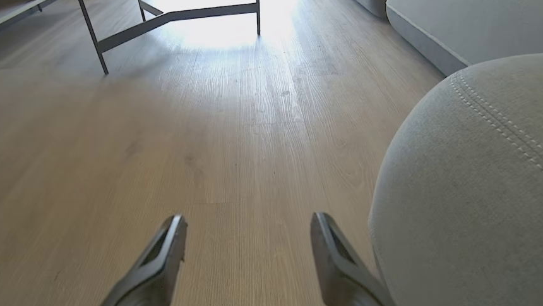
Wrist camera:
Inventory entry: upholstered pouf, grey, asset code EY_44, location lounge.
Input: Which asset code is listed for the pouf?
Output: The pouf's asset code is EY_44.
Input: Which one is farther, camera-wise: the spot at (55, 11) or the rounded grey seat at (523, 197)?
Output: The spot at (55, 11).
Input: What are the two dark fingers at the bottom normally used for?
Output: Gripping and picking things up.
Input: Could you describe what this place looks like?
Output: It's an indoor room with a light wood-look floor that shines where bright light falls on it. A rounded grey upholstered piece with stitched seams stands close by on the right, and thin dark metal furniture legs can be seen towards the back. Two dark gripper fingers reach in from the bottom.
